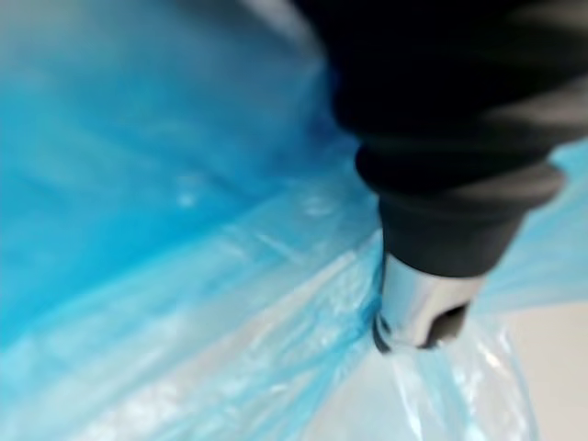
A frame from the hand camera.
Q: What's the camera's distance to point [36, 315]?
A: Around 141 millimeters.
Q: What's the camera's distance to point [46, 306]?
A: Around 142 millimeters.
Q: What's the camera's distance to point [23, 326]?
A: Around 138 millimeters.
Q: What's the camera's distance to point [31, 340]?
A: Around 139 millimeters.
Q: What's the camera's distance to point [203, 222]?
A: Around 153 millimeters.
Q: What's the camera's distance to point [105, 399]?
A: Around 146 millimeters.
